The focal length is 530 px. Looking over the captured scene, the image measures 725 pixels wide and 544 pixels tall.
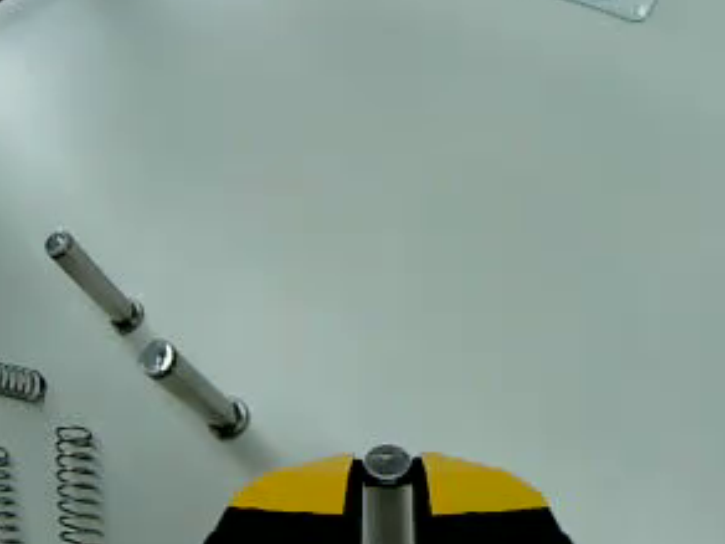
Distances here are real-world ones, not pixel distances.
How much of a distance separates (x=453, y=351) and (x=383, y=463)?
0.09m

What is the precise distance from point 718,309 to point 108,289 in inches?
9.86

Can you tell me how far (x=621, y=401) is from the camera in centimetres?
17.0

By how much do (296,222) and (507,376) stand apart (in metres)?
0.12

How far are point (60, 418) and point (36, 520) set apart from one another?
0.05 m

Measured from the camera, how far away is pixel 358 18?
12.91 inches

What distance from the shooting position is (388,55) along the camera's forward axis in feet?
0.98

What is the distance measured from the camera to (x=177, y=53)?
0.34 metres

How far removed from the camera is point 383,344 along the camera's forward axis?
0.652 ft

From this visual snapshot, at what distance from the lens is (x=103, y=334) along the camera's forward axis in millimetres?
219

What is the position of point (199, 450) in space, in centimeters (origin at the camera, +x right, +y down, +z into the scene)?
(-6.2, 6.9, 18.5)

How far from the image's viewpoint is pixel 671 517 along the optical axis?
0.14 meters

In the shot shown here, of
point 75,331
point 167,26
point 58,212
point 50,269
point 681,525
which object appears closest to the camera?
point 681,525

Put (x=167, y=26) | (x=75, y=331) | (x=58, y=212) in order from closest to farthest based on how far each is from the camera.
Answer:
(x=75, y=331) → (x=58, y=212) → (x=167, y=26)

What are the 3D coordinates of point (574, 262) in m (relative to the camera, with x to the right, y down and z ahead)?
(0.087, -0.003, 0.204)

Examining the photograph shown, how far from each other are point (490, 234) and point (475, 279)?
0.02 m

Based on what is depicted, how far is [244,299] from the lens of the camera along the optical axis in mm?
219

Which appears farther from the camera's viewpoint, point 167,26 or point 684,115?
point 167,26

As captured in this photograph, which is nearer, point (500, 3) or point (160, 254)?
point (160, 254)

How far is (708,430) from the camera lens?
0.16m

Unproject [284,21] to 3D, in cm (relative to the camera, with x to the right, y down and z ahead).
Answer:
(-5.8, -17.7, 34.1)

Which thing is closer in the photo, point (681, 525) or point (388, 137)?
point (681, 525)

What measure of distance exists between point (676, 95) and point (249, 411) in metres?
0.27
